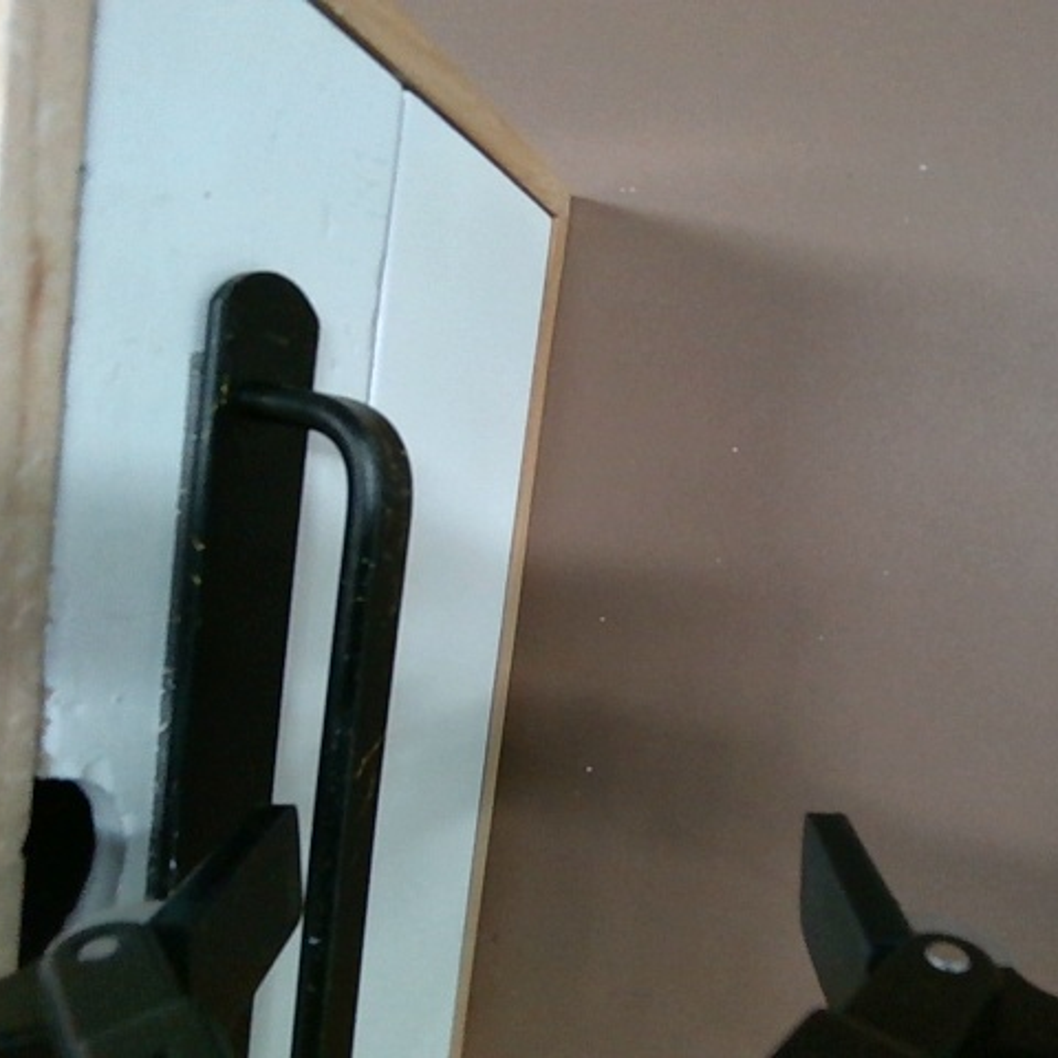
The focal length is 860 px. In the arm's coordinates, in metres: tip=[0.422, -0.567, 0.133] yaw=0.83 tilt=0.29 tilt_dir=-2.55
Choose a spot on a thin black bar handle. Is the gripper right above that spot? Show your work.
Thin black bar handle: at (371, 450)
Going straight down, the gripper lands at: (691, 705)
Offset right in the picture ≈ -0.025 m
Offset up in the picture ≈ 0.079 m
Picture right, in the arm's axes = (cos(yaw), sin(yaw)) = (cos(0.83), sin(0.83)) = (0.675, 0.738)
Picture up, in the arm's axes = (-sin(yaw), cos(yaw)) = (-0.738, 0.675)
Move = offset right × picture right + offset up × picture up = -0.025 × (0.675, 0.738) + 0.079 × (-0.738, 0.675) = (-0.075, 0.035) m
Goal = tip + move = (0.422, -0.567) + (-0.075, 0.035) = (0.347, -0.532) m
Length of the move = √((-0.075)² + 0.035²) = 0.083 m
Lined up (within 0.02 m)? 0.083 ≥ 0.02, so no
